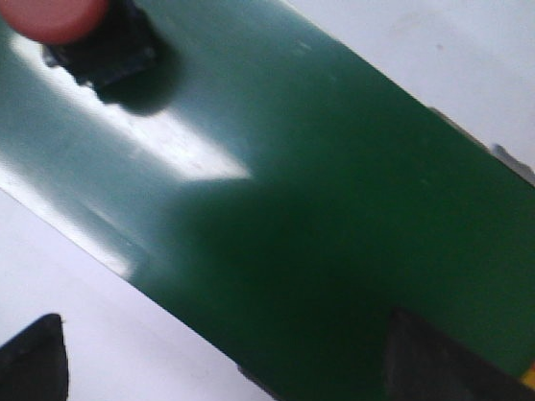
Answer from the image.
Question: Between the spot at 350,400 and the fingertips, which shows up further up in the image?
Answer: the fingertips

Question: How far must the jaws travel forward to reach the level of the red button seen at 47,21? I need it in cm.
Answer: 6.6

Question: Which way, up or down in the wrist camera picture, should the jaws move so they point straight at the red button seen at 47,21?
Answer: up

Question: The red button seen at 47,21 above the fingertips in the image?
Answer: yes

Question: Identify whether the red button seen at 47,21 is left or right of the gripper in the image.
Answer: left

